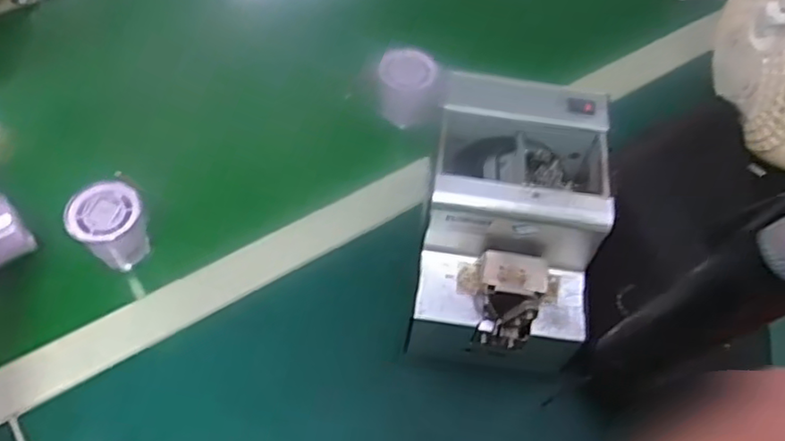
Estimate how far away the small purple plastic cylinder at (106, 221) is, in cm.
54.4
